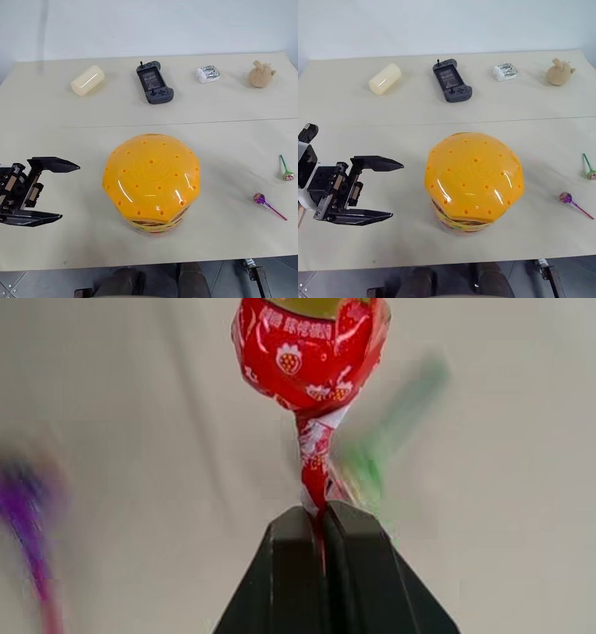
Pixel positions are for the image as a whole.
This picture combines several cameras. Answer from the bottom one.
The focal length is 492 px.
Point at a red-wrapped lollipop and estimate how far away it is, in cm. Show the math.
Position in the image: (310, 326)
Edge pixels: (236, 357), (361, 386)
Size in pixels = sqrt((361 - 236)**2 + (386 - 357)**2) = 128 px
Real size ~ 2.3 cm
Distance = focal length * real size / size in pixels = 492 * 2.3 / 128 = 8.8 cm
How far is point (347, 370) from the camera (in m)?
0.087
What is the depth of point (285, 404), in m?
0.090
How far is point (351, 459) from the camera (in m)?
0.189
